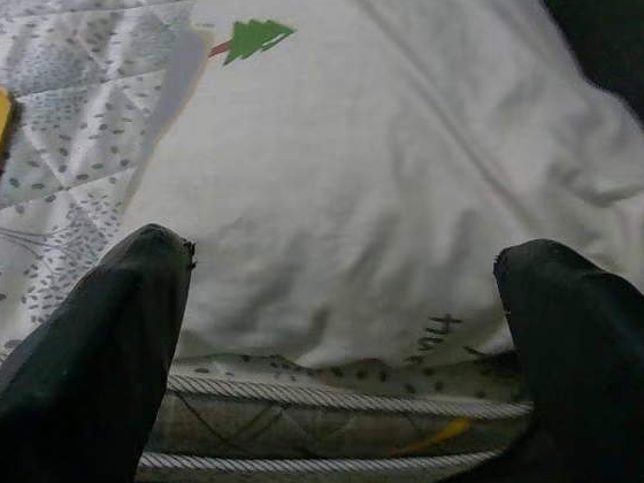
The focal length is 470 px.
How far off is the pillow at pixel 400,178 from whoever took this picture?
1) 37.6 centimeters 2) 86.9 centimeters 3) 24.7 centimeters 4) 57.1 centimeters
3)
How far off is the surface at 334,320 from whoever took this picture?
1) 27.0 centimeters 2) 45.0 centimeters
1)
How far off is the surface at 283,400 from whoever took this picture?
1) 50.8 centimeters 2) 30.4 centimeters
2)
